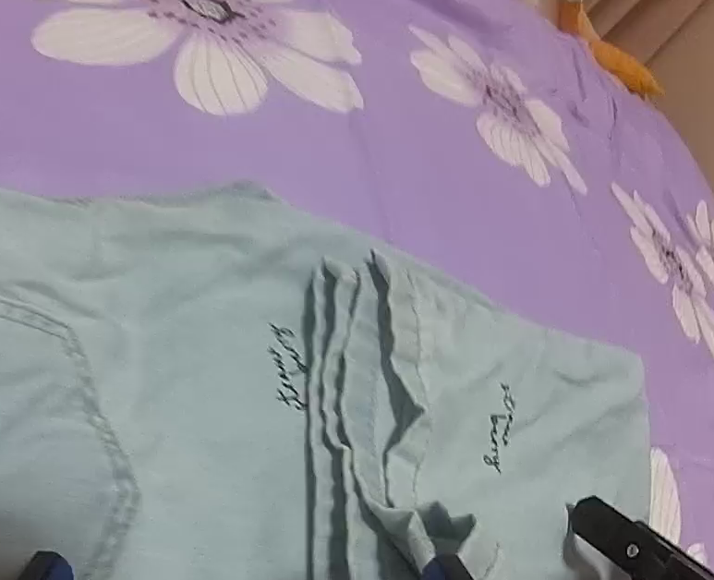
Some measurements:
Looking through the camera, pixel [404, 344] is about twenty centimetres away.
The camera is separated from pixel [343, 391] by nineteen centimetres.
The picture puts pixel [564, 279] at a depth of thirty-eight centimetres.
The segment joining pixel [564, 279] and pixel [376, 200] has a length of seventeen centimetres.
